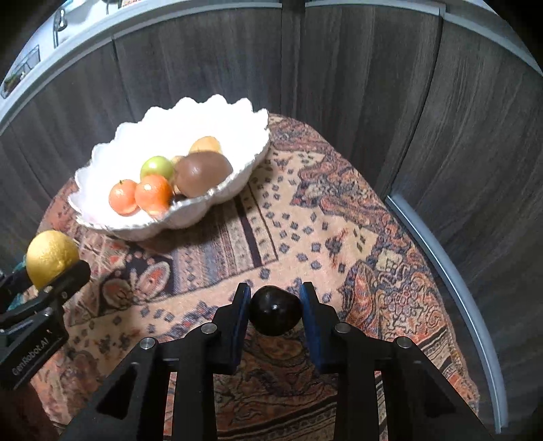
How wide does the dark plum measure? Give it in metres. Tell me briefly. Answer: Around 0.029 meters across.
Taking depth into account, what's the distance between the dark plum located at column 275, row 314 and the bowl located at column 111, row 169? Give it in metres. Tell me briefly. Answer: Just about 0.311 meters.
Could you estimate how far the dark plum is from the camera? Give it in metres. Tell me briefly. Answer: About 0.103 meters from the camera.
